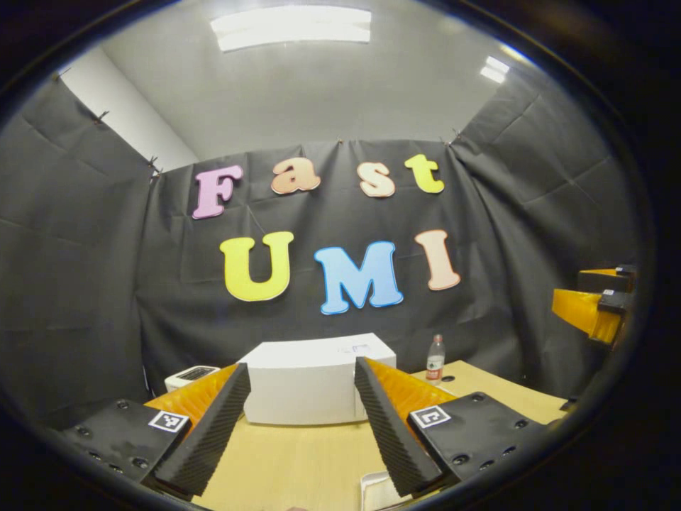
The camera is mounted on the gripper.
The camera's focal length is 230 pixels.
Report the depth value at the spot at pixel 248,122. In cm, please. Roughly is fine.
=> Approximately 204cm.
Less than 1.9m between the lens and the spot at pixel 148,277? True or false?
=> True
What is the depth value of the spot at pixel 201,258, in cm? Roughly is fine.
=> Its depth is about 92cm.
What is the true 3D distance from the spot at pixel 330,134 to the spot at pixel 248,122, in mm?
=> Around 990mm, point to point.
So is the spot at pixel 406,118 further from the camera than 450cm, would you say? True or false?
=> False
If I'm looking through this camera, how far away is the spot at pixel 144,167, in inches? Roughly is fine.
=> Looks like 37in.
